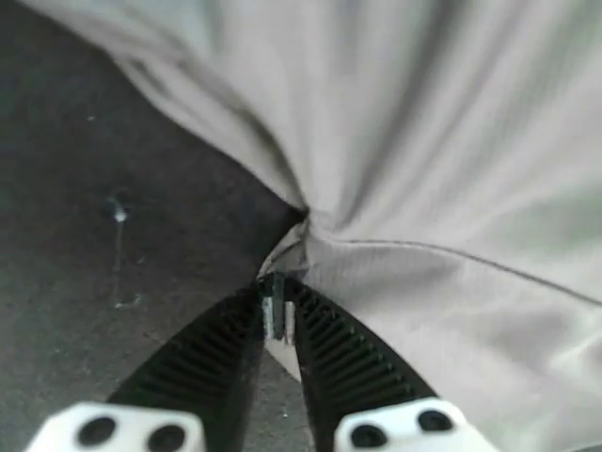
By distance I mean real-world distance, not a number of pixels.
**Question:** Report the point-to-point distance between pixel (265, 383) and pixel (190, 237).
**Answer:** 65 millimetres

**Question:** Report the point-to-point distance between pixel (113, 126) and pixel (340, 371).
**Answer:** 83 millimetres

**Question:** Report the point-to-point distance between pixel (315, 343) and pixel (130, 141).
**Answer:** 70 millimetres

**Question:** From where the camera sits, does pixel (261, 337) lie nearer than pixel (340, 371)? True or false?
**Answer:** false

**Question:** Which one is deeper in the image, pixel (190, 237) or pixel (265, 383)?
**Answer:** pixel (265, 383)

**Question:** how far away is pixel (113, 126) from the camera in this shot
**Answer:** 109 millimetres

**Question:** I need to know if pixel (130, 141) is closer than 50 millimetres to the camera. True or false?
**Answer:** false

